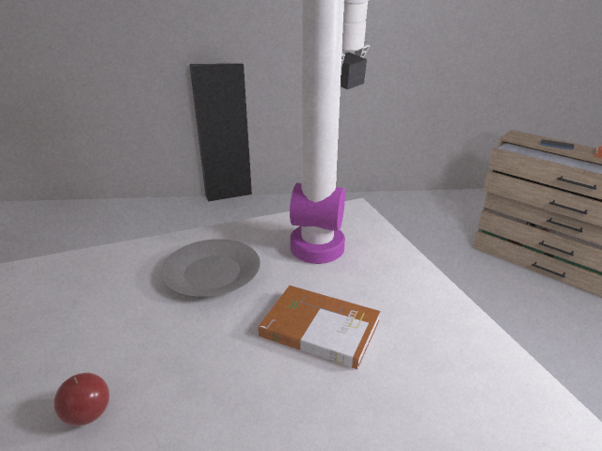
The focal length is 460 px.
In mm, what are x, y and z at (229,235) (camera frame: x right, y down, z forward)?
(-166, 23, 1057)

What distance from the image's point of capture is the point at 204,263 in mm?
954

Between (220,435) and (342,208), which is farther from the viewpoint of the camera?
(342,208)

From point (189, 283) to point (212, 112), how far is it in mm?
1990

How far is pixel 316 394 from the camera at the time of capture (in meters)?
0.677

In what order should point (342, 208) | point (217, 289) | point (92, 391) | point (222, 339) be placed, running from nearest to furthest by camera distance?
point (92, 391)
point (222, 339)
point (217, 289)
point (342, 208)

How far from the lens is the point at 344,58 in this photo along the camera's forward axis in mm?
1086

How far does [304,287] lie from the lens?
891 mm

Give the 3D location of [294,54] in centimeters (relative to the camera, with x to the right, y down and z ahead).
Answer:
(-3.5, -98.1, 261.9)

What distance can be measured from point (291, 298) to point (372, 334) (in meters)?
0.158

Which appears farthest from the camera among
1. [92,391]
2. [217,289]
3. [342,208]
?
[342,208]

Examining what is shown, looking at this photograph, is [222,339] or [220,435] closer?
[220,435]

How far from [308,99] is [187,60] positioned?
2035 mm

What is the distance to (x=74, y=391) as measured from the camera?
1.988ft

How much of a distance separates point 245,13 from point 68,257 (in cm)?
196.1

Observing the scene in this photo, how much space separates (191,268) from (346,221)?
38.9 cm

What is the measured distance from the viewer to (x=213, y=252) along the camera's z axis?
98.4 centimetres

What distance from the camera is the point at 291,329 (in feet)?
2.496

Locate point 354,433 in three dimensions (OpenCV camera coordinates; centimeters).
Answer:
(7.2, 28.2, 62.1)

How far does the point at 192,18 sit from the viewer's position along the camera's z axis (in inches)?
98.24

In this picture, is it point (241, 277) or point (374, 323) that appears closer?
point (374, 323)

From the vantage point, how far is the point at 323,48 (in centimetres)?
76.6

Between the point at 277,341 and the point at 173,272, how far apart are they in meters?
0.280
